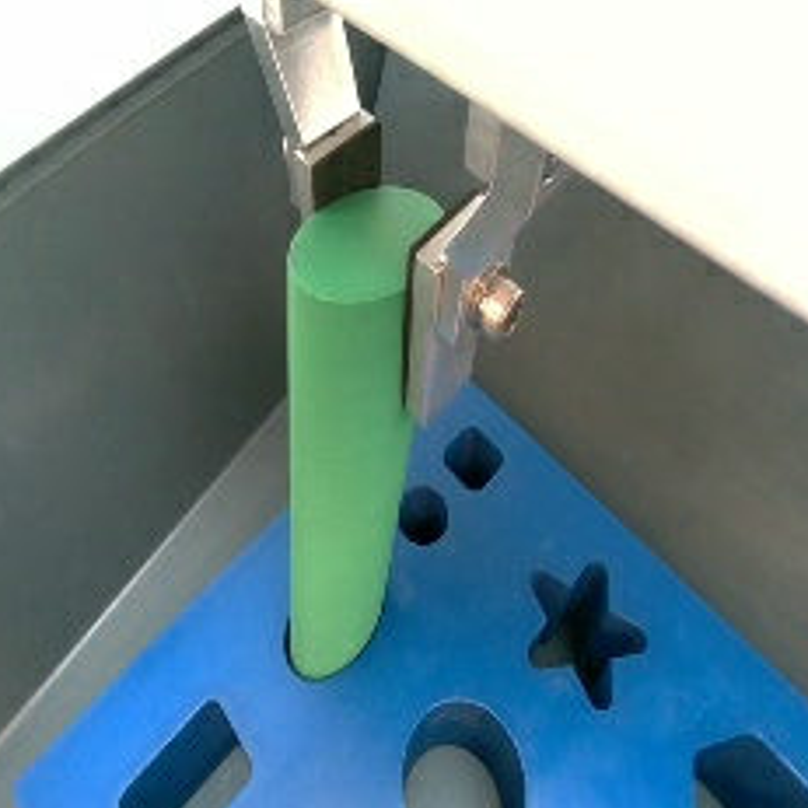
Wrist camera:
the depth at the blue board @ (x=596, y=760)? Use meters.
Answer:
Approximately 0.191 m.
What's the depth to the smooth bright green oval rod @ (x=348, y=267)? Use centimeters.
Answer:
Approximately 11.7 cm.
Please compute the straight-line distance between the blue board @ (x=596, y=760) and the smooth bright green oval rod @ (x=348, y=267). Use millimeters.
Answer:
Best guess: 160 mm.
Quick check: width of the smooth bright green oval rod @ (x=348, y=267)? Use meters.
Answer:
roughly 0.032 m
